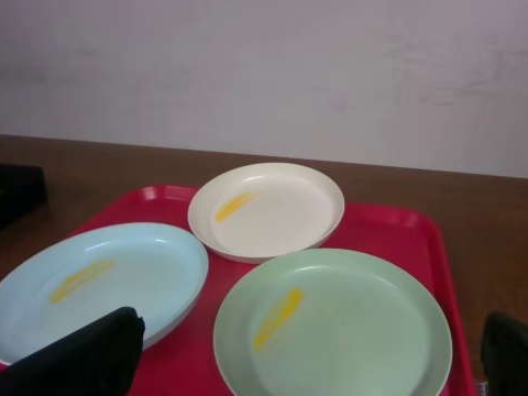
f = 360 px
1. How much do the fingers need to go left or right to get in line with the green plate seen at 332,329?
right 1.9 centimeters
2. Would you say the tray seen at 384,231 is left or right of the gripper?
right
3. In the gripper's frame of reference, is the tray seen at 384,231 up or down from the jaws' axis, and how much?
down 14.8 centimeters
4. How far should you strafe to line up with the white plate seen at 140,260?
left 18.2 centimeters
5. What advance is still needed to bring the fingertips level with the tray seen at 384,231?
30.7 centimeters
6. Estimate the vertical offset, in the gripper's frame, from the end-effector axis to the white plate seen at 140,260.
down 14.8 centimeters
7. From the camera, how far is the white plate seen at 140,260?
38.0 centimeters
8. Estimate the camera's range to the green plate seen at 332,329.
30.4 centimeters
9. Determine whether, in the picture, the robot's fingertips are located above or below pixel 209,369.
above
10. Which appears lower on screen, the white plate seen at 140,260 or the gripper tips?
the gripper tips
